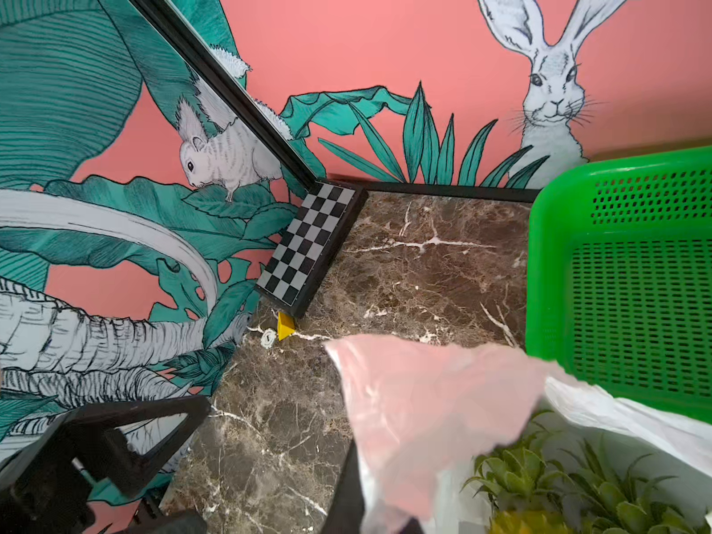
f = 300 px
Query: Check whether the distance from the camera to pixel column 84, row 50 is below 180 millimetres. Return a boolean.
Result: False
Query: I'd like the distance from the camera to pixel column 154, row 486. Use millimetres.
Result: 616
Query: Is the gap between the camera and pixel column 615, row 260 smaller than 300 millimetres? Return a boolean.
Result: False
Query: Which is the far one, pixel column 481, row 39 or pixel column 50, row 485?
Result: pixel column 481, row 39
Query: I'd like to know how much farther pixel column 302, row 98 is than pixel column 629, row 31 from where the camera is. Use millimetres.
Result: 269
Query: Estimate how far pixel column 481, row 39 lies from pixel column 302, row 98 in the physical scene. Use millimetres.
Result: 318
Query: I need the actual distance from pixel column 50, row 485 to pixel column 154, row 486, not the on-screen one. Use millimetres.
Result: 600
